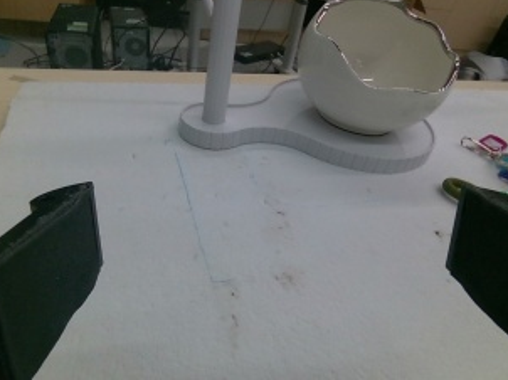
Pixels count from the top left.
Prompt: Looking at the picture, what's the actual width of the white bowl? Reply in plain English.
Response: Something like 12.4 centimeters.

